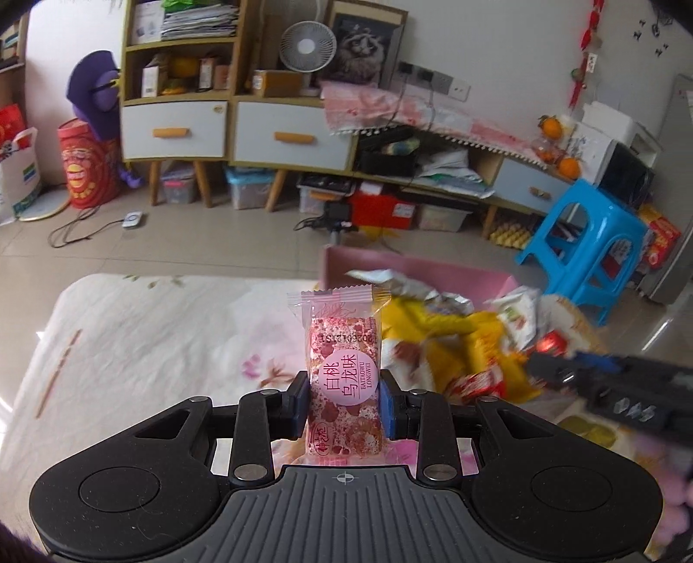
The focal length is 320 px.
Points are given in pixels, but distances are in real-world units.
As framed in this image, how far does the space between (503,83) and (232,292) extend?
1379mm

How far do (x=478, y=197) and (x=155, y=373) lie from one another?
1.126 m

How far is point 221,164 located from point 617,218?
1375 mm

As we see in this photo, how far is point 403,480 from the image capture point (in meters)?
0.058

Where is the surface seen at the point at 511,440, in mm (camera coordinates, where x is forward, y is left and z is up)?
(68, -41, -35)

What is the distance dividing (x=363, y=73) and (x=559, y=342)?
1177 mm

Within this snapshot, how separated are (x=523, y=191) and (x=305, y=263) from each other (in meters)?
0.895

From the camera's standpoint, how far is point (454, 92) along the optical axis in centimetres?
106.2

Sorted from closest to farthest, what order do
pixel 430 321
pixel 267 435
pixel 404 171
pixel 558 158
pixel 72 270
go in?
pixel 267 435, pixel 430 321, pixel 72 270, pixel 404 171, pixel 558 158

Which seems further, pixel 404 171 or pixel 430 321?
pixel 404 171

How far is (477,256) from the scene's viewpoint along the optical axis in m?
1.171

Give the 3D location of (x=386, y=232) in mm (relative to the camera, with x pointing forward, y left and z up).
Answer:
(1143, -145, 244)

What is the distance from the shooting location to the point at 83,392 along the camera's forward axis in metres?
0.208

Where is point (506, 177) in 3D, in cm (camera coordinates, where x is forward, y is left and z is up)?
(104.8, -59.8, 46.0)

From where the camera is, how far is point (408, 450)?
24.0 centimetres

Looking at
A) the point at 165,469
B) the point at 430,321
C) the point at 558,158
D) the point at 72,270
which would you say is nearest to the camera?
the point at 165,469

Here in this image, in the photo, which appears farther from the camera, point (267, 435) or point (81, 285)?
point (81, 285)

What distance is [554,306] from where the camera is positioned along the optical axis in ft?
1.468

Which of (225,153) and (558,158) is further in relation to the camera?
(558,158)

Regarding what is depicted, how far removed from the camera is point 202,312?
30.8 centimetres

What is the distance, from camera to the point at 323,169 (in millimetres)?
987

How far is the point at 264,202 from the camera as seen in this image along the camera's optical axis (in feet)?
3.580

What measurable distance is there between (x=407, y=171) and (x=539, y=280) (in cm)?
69.8
